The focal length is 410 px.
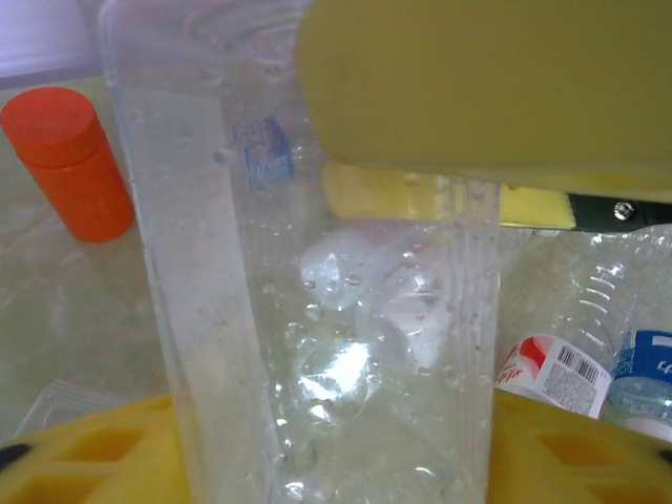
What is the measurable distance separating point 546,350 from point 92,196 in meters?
0.333

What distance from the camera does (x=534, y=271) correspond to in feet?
1.288

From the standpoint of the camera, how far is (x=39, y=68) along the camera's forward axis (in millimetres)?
411

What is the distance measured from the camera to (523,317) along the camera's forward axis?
0.363 meters

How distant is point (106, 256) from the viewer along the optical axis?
0.323 metres

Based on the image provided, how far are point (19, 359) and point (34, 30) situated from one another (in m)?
0.309

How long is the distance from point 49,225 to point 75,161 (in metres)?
0.105

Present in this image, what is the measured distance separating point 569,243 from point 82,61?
538 millimetres

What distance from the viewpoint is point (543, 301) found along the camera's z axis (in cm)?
37.6

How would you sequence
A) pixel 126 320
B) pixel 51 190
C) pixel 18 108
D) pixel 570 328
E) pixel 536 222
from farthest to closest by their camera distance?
pixel 570 328
pixel 126 320
pixel 51 190
pixel 18 108
pixel 536 222

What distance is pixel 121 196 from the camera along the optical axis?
311mm

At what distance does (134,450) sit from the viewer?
2.48 inches

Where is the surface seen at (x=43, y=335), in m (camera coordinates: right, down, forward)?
(-0.204, 0.058, 0.285)

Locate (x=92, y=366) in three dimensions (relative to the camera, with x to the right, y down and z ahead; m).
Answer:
(-0.167, 0.079, 0.280)

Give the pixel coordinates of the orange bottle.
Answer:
(68, 158)

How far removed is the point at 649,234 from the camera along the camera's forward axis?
0.447 meters

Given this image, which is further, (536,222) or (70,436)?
(536,222)

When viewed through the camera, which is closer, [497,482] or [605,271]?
[497,482]
